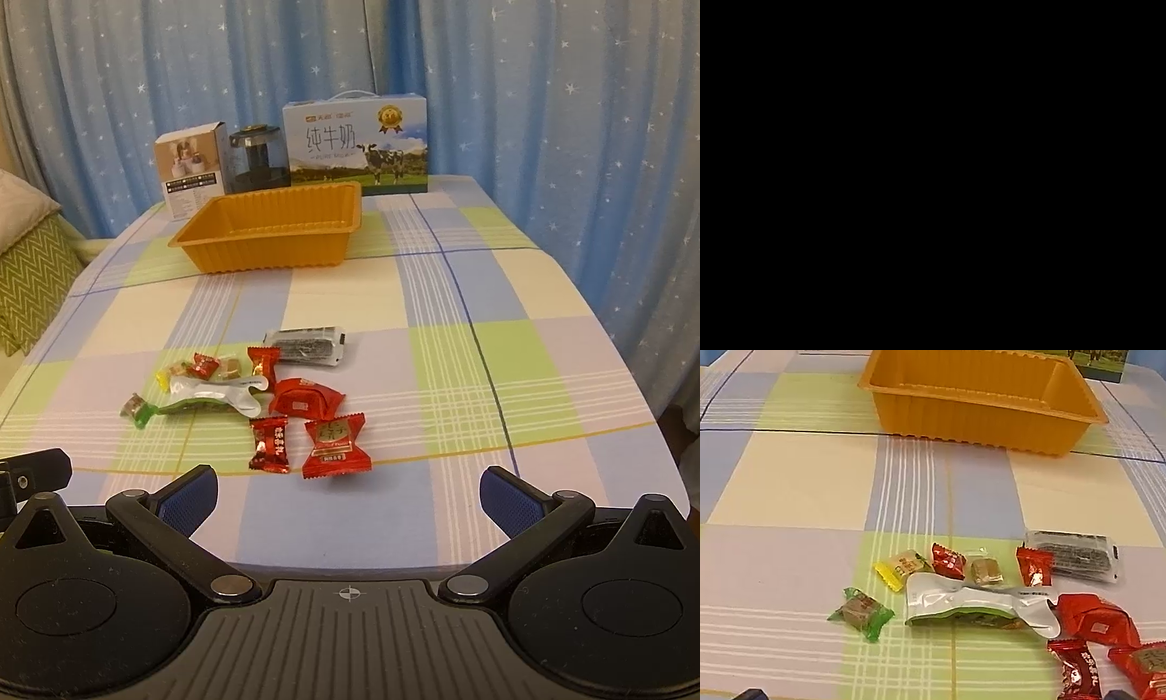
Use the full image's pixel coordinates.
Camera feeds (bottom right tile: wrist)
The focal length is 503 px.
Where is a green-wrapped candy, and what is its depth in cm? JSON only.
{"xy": [860, 613], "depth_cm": 34.8}
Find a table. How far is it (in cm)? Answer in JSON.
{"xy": [789, 497], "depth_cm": 46.0}
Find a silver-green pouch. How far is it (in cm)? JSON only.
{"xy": [980, 610], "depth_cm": 35.3}
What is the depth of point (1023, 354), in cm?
64.2
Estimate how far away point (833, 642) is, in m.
0.345
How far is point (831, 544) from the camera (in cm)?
41.9
